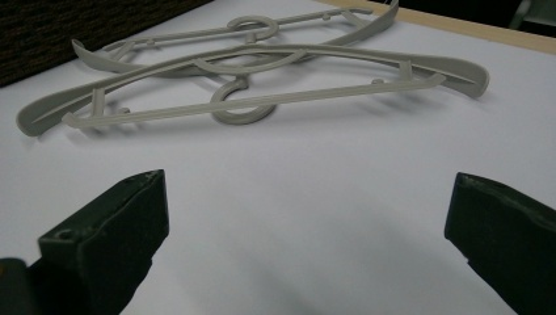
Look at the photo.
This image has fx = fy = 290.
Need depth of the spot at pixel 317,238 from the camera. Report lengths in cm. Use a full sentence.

From the lens, the spot at pixel 317,238 is about 17.9 centimetres away.

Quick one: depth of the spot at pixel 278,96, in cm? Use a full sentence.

The camera depth at the spot at pixel 278,96 is 25.6 centimetres.

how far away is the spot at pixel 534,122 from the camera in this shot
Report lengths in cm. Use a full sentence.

The distance from the camera to the spot at pixel 534,122 is 22.9 centimetres.

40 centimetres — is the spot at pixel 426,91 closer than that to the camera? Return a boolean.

True

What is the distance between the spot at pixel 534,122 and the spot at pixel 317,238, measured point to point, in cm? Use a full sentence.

The spot at pixel 534,122 and the spot at pixel 317,238 sit about 20.5 centimetres from each other.

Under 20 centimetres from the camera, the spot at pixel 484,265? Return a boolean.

True

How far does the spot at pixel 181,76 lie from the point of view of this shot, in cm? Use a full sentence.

The z-distance from the camera to the spot at pixel 181,76 is 32.3 centimetres.

